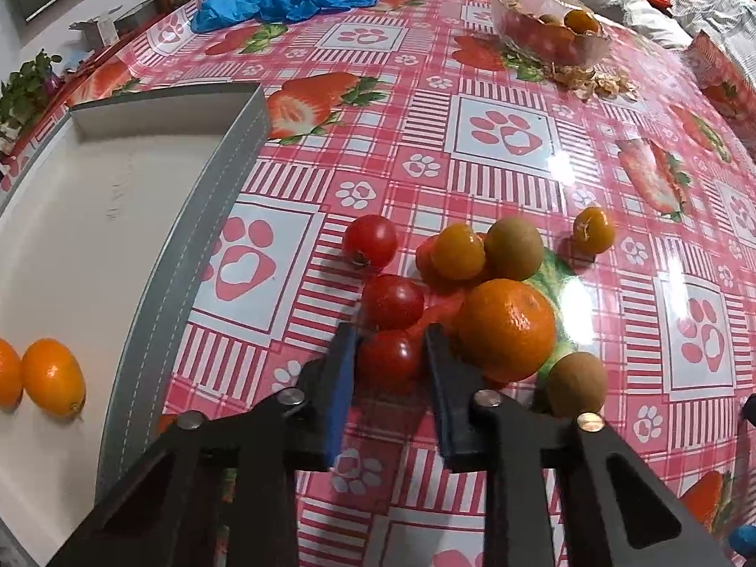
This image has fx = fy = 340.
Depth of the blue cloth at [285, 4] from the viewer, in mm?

306 millimetres

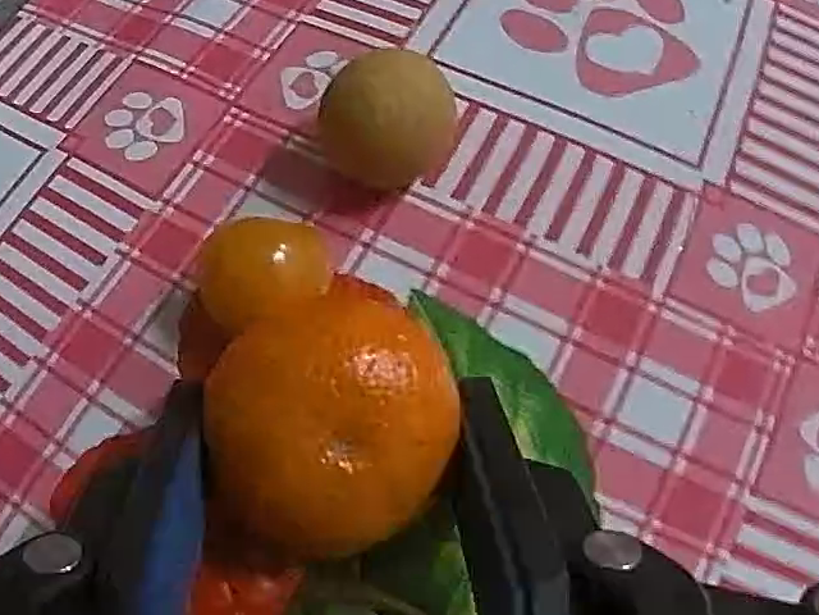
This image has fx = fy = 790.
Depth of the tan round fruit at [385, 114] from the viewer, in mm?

141 millimetres

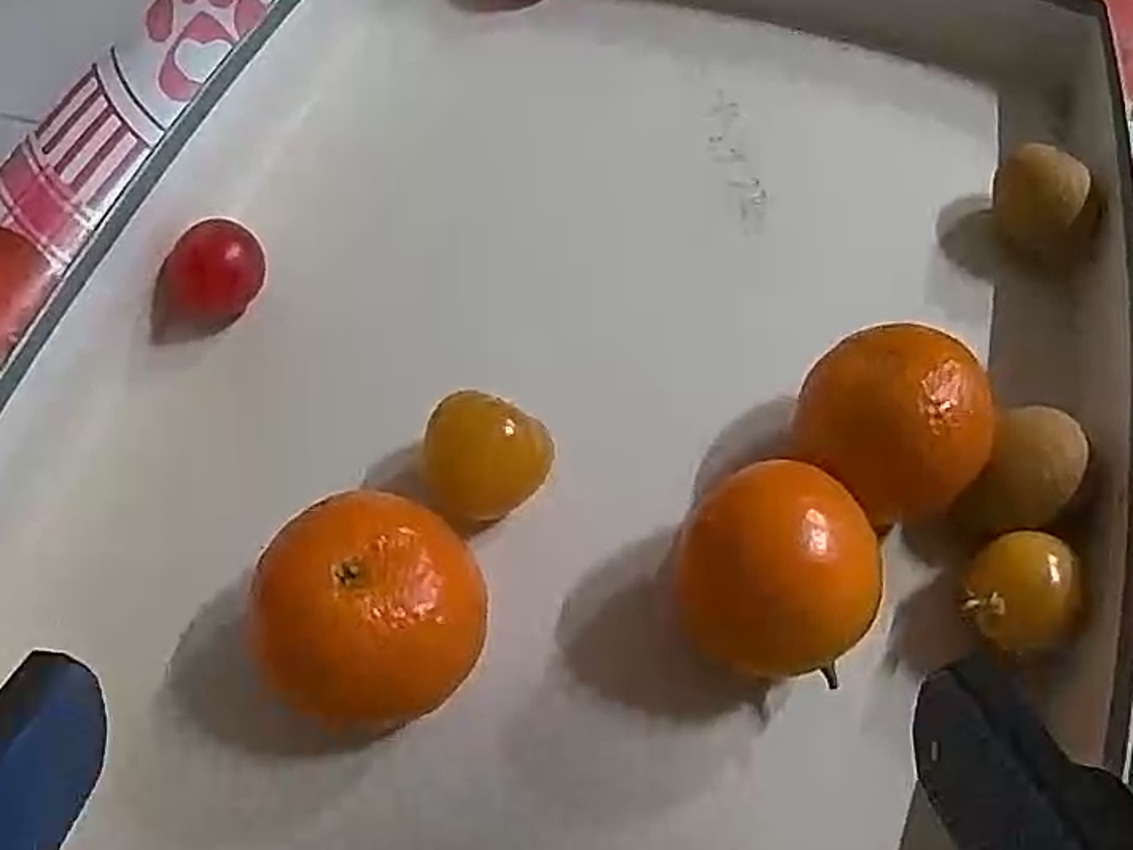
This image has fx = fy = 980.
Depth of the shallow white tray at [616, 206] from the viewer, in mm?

230 millimetres

